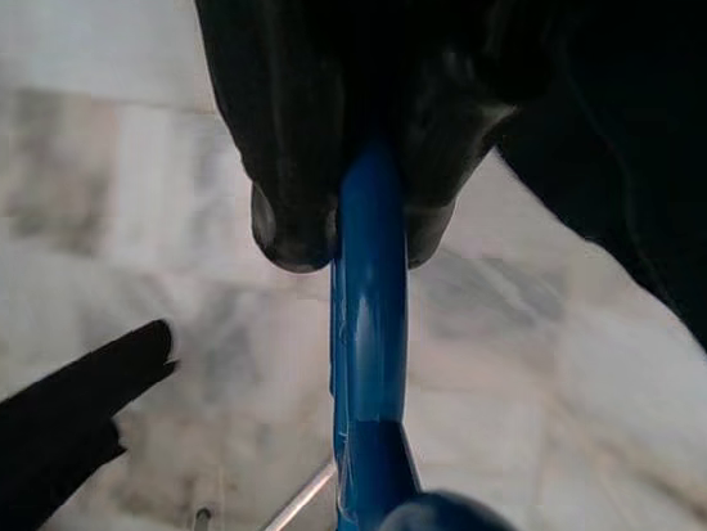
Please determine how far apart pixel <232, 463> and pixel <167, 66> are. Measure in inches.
29.8 in
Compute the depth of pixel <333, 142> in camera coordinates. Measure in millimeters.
63 mm
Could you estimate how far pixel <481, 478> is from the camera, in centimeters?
82.9 cm
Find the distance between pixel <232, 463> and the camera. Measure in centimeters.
102.2 cm
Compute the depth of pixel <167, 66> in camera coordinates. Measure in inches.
32.9 in
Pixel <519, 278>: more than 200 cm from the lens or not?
nope
